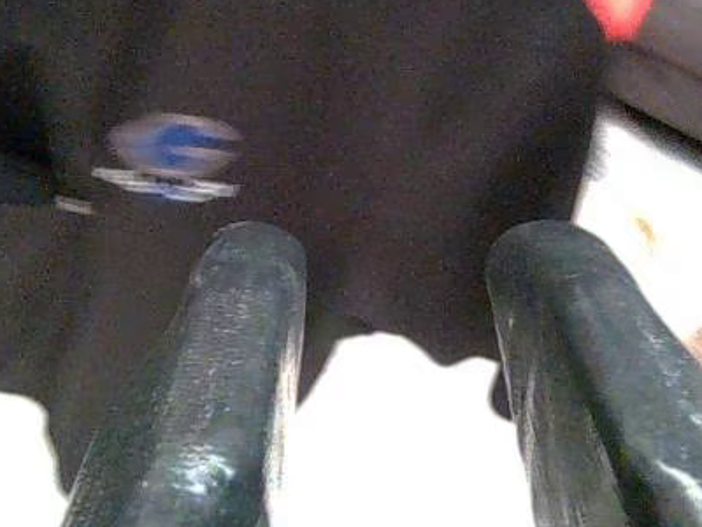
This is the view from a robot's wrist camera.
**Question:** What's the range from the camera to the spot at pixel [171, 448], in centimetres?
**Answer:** About 5.7 centimetres

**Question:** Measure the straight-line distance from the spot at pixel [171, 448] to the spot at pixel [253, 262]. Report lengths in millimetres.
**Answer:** About 29 millimetres

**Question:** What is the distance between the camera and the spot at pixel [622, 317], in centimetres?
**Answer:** About 7.0 centimetres

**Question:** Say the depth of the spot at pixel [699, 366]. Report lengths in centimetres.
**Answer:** About 6.6 centimetres

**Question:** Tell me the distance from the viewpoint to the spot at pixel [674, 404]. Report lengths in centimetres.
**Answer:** About 6.1 centimetres

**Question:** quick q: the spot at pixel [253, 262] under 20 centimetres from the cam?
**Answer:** Yes

